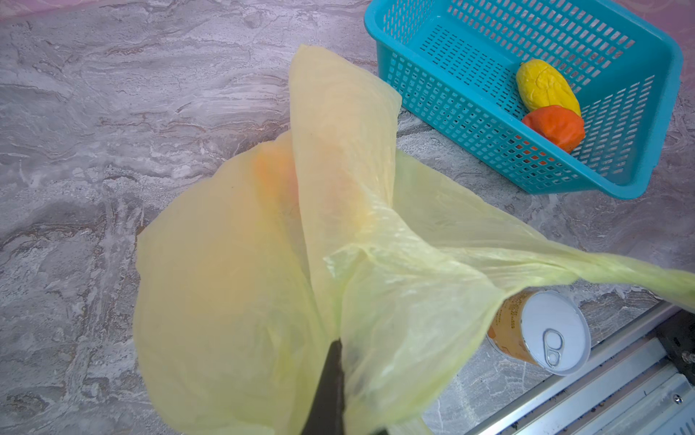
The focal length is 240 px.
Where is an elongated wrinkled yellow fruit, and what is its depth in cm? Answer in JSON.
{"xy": [544, 86], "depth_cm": 35.9}
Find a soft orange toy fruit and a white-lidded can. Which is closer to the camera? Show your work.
Soft orange toy fruit: at (556, 123), depth ≈ 31.9 cm
White-lidded can: at (539, 328), depth ≈ 25.0 cm
Comparison: 25.0 < 31.9
Closer: white-lidded can
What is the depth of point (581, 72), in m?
0.379
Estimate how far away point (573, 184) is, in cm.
28.8
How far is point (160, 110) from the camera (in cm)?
34.2
